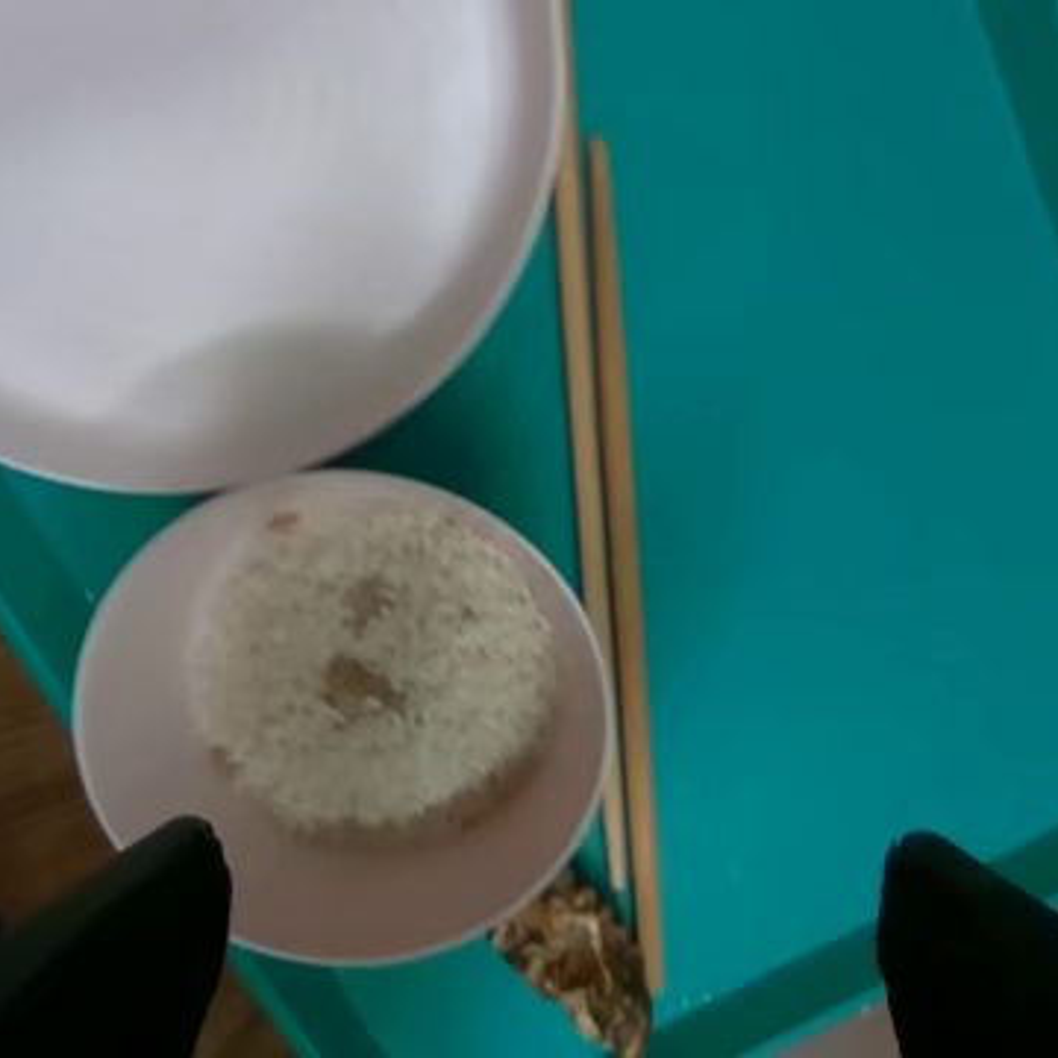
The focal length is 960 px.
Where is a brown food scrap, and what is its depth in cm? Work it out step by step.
Position in the image: (565, 941)
Endpoints: (560, 1000), (628, 931)
Apparent size = √((628 − 560)² + (1000 − 931)²) = 97 px
Real size ≈ 2.7 cm
Depth = focal length × real size / apparent size = 960 × 2.7 / 97 = 26.7 cm
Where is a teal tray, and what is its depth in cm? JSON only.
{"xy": [962, 645], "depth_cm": 27.6}
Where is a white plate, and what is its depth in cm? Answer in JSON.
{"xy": [139, 224], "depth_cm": 22.7}
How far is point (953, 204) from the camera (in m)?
0.248
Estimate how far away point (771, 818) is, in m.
0.282
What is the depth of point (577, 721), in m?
0.233
